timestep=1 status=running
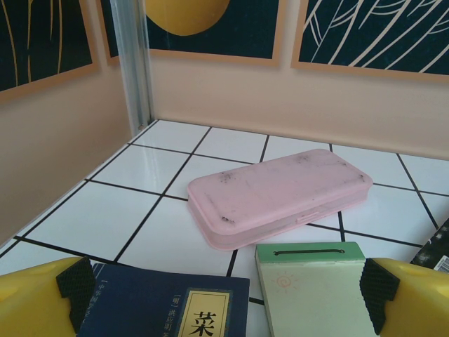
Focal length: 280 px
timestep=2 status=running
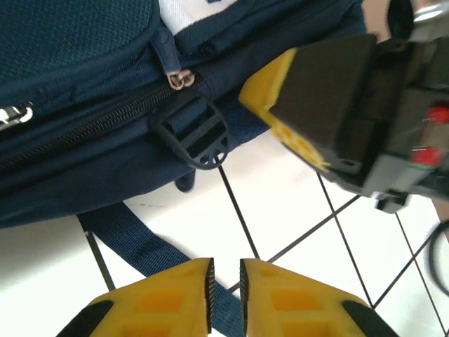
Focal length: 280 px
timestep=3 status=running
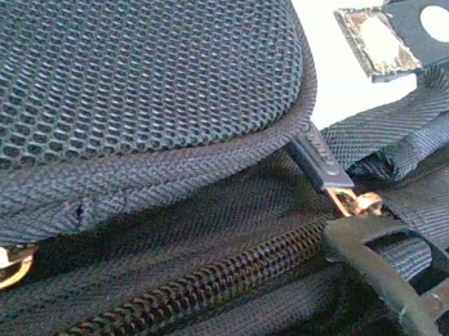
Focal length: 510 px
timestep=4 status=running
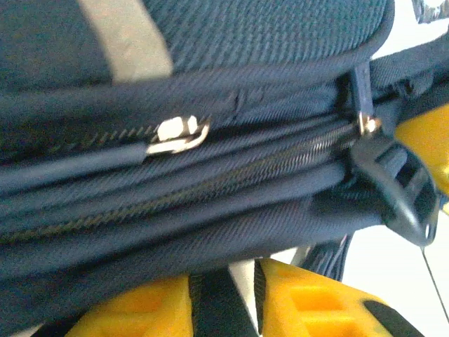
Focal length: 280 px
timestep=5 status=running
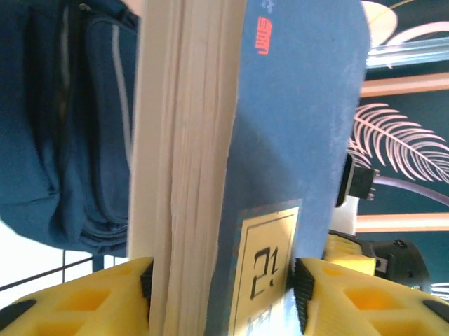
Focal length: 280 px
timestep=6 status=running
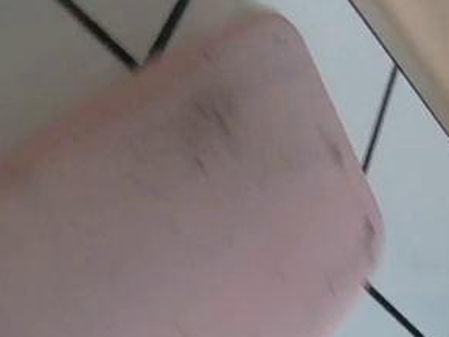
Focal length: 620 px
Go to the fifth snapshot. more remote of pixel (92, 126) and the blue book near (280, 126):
pixel (92, 126)
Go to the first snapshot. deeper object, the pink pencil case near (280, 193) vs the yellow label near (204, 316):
the pink pencil case
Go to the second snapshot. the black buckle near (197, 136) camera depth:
5.5 inches
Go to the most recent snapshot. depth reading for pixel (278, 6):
8.8 inches
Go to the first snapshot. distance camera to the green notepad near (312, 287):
8.4 inches
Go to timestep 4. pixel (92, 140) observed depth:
2.5 inches
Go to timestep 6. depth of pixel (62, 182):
5.5 inches
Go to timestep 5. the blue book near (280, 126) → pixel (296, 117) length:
0.4 inches
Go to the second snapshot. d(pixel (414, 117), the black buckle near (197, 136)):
3.5 inches
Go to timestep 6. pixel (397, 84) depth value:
10.7 inches
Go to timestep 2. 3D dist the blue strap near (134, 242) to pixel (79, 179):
2.4 inches
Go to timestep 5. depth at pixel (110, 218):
11.6 inches
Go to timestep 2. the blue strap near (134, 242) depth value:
6.6 inches
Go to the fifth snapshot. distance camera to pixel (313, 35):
3.4 inches
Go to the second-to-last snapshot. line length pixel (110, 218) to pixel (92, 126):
3.9 inches
